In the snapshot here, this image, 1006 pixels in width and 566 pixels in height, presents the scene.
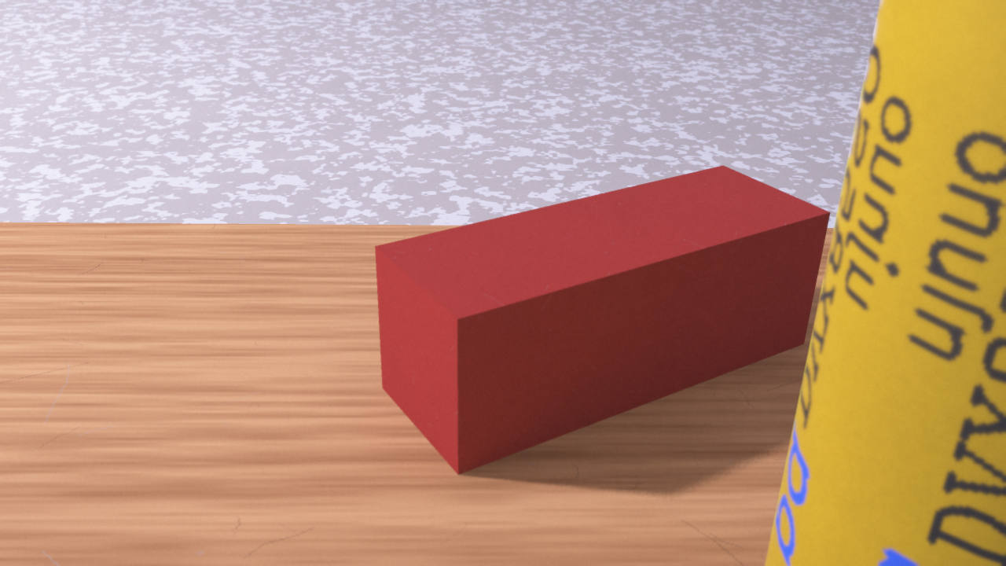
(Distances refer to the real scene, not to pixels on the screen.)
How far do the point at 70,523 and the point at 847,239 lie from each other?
0.15 meters

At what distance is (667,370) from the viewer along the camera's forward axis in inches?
8.28

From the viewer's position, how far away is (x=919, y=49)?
0.09 m

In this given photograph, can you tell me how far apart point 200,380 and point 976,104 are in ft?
0.59

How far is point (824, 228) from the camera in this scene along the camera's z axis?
0.22m

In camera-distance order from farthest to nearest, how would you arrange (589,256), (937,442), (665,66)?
1. (665,66)
2. (589,256)
3. (937,442)

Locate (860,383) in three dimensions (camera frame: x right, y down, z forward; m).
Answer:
(0.041, 0.011, 0.104)

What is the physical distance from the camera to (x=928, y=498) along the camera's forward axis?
10.0cm

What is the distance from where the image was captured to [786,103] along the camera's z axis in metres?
0.43

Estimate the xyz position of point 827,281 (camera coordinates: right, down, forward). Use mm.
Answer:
(40, 0, 113)

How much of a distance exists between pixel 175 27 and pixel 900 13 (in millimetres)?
521

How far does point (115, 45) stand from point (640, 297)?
40.9 centimetres

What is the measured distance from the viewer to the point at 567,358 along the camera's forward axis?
0.626 feet

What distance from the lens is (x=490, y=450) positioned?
0.622ft

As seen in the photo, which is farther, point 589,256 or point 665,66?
point 665,66

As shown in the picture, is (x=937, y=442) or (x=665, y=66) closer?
(x=937, y=442)

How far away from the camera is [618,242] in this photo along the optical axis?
201mm

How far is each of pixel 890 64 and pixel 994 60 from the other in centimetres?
1.4

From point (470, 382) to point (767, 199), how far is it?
0.09 meters

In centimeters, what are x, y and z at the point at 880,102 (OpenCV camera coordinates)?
(4.0, -1.9, 9.7)

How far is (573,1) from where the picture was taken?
63.2 cm

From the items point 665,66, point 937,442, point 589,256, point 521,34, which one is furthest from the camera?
point 521,34
